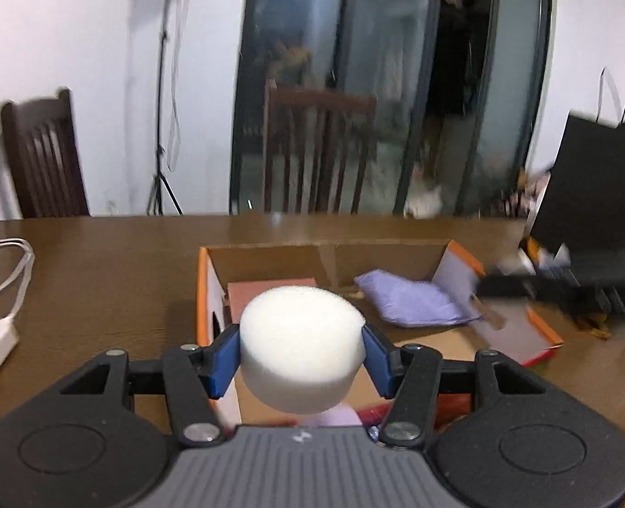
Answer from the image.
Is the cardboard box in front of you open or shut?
The box is open at the top.
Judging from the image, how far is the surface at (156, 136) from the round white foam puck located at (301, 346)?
1.62 metres
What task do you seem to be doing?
I seem to be moving a round white object into or out of a cardboard box.
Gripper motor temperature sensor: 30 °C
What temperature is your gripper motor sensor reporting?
My gripper motor sensor is reporting 30 °C.
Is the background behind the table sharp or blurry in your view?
The background looks somewhat blurry.
